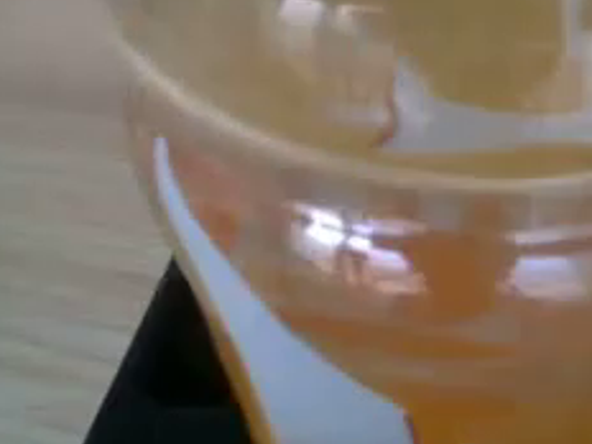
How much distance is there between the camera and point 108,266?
0.918 feet

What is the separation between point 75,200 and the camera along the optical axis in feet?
1.023

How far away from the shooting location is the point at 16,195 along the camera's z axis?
318mm

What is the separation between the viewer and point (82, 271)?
10.96 inches

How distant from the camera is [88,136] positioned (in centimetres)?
34.7

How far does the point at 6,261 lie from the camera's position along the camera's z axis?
287 mm

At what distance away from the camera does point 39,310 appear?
0.873 ft

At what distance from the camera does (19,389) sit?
241mm
